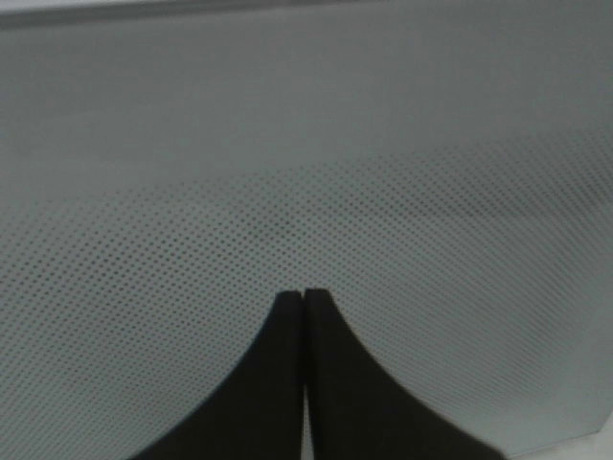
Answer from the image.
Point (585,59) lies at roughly 26.7cm from the camera.
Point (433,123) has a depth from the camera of 26.7cm.
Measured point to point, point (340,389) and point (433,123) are 21.7cm apart.
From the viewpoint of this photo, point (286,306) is 10.8cm away.
